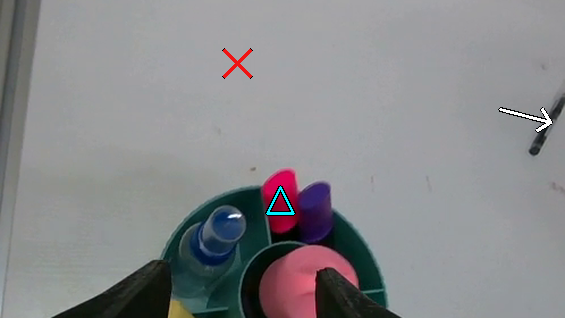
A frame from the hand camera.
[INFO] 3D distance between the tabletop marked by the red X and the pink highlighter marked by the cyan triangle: 21.2 cm
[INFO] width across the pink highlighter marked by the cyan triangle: 2.0 cm
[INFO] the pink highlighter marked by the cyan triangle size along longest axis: 3.8 cm
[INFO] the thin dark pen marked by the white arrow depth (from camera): 51.6 cm
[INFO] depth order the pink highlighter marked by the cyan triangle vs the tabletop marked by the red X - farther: the tabletop
